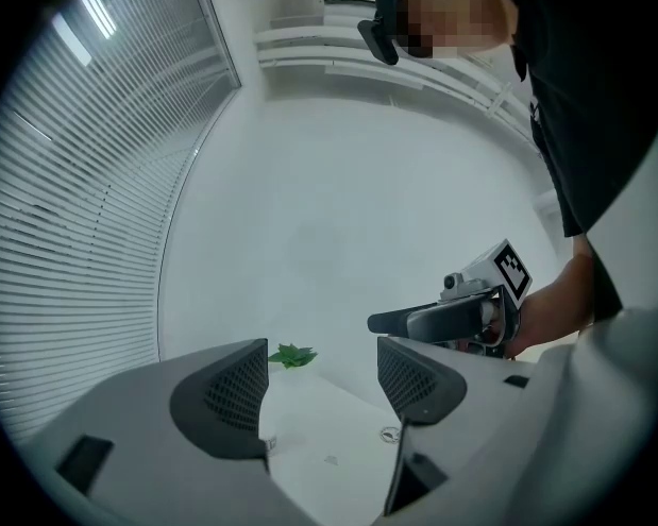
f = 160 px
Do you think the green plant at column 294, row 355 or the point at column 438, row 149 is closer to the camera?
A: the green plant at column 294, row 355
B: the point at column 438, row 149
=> A
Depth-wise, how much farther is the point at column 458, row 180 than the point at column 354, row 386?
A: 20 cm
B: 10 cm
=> A
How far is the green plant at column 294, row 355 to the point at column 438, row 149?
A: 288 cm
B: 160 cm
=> B
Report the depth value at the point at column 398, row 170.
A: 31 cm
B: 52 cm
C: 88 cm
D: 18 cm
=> C
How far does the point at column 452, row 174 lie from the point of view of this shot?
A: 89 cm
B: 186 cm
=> A
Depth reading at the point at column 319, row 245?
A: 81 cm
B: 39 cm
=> A
